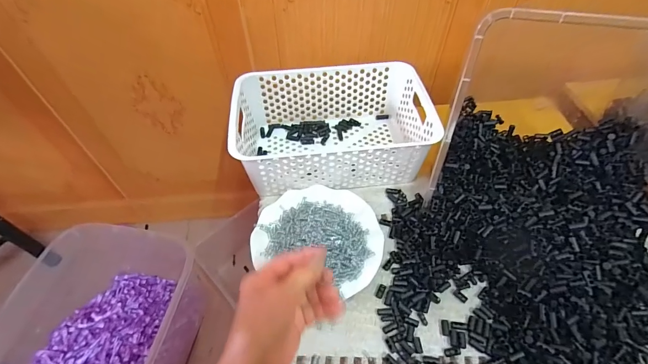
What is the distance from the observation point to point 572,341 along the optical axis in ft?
1.227

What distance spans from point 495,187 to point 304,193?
0.964 feet

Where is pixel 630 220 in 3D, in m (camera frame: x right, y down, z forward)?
(0.395, 0.050, 0.421)

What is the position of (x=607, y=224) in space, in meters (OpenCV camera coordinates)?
(0.367, 0.055, 0.422)

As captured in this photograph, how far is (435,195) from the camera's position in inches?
18.33

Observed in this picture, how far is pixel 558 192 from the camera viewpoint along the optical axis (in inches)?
19.09

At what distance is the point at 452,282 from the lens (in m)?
0.446

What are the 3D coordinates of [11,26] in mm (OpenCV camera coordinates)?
(-551, -275, 577)

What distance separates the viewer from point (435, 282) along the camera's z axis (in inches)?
17.12

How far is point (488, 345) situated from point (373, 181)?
0.273 meters

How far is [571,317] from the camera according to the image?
0.383 m

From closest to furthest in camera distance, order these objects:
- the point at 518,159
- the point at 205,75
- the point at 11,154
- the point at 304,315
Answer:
the point at 304,315 → the point at 518,159 → the point at 205,75 → the point at 11,154

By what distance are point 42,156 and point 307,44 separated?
2.469ft

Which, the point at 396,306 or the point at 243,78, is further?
the point at 243,78

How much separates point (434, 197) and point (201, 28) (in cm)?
50.6

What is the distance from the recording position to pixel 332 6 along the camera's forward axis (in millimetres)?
590

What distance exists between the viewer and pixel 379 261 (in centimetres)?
45.1

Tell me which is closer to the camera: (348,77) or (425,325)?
(425,325)

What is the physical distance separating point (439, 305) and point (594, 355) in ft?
0.552

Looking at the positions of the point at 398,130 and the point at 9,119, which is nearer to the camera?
the point at 398,130

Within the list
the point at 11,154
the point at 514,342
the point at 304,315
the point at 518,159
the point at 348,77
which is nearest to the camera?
the point at 304,315

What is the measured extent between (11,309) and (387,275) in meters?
1.057

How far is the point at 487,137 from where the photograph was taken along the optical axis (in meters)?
0.512
